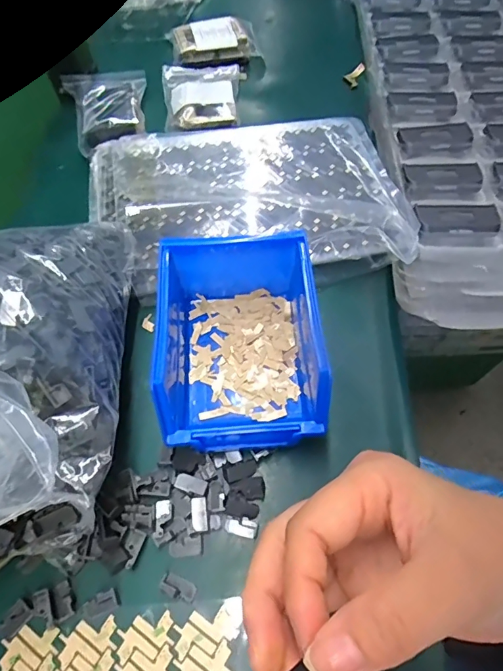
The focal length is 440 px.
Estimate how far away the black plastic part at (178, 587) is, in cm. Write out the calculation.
Edges: (161, 580), (194, 597)
Actual span ~ 2.3 cm
Span in the image = sqrt((194 - 161)**2 + (597 - 580)**2) = 37 px
Depth = focal length * actual span / span in the image = 440 * 2.3 / 37 = 27.4 cm
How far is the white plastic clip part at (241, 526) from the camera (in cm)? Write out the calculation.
Edges: (224, 523), (257, 531)
Actual span ~ 2.2 cm
Span in the image = sqrt((257 - 224)**2 + (531 - 523)**2) = 34 px
Depth = focal length * actual span / span in the image = 440 * 2.2 / 34 = 28.5 cm
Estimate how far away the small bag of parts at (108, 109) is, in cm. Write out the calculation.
Edges: (88, 74), (88, 158)
Actual span ~ 9.0 cm
Span in the image = 158 - 74 = 84 px
Depth = focal length * actual span / span in the image = 440 * 9.0 / 84 = 47.1 cm
